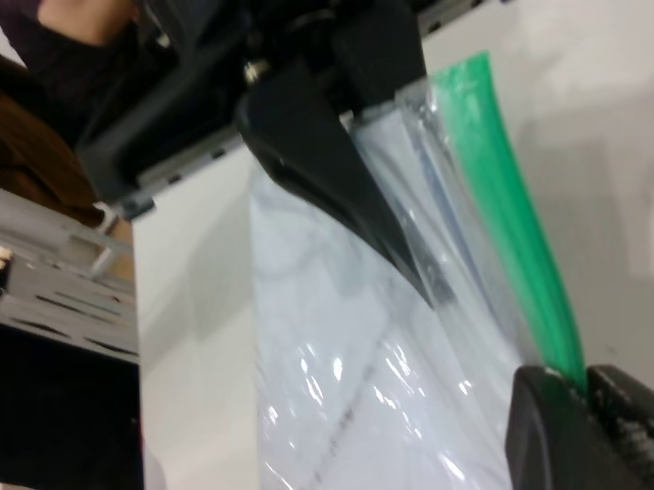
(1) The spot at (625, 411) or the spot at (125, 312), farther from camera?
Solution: the spot at (125, 312)
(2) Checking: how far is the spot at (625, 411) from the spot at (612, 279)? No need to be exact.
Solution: 14 centimeters
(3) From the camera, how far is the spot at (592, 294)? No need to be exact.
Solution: 23 centimeters
